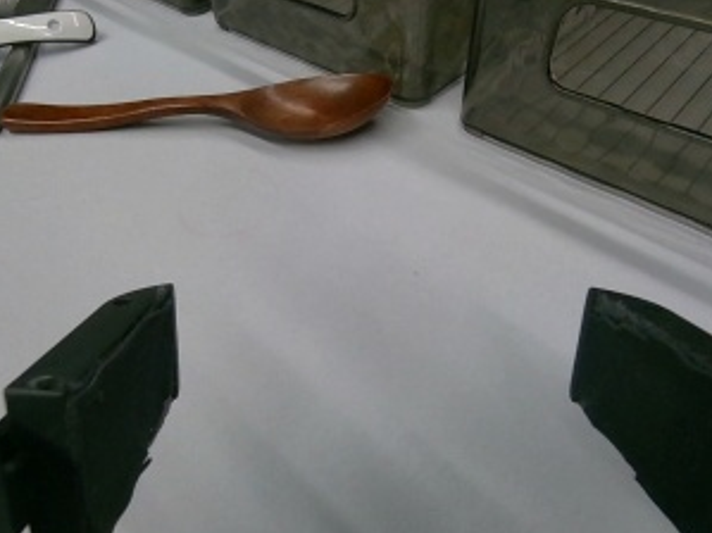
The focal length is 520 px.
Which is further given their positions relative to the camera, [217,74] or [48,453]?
[217,74]

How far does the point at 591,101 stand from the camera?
0.589ft

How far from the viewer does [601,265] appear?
0.17 metres

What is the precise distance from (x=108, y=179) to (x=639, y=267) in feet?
0.65

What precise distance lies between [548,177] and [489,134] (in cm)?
3.1

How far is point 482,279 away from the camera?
0.552 ft

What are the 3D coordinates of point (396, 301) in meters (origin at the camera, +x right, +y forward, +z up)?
(0.012, 0.163, -0.011)

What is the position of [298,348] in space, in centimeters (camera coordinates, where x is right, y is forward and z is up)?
(-1.7, 15.3, -2.4)

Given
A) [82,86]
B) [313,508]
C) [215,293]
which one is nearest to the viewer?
[313,508]

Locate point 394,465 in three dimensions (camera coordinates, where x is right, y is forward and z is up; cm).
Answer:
(0.9, 12.9, -5.0)

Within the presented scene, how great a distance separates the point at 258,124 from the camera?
8.50 inches

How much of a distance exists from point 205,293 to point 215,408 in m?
0.04

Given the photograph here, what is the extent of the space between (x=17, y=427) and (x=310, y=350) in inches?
3.83

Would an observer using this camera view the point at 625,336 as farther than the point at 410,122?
No

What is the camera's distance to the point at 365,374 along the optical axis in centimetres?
14.7

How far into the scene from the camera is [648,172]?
0.18 metres

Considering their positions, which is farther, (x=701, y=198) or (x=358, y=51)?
(x=358, y=51)

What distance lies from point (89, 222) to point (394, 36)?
143mm

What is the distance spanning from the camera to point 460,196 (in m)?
0.20

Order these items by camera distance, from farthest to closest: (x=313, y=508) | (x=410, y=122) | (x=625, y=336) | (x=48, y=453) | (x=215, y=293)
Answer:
1. (x=410, y=122)
2. (x=215, y=293)
3. (x=313, y=508)
4. (x=625, y=336)
5. (x=48, y=453)

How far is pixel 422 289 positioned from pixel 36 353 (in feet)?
0.40

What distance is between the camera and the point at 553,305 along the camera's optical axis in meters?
0.16

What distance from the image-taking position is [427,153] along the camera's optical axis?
0.699 feet
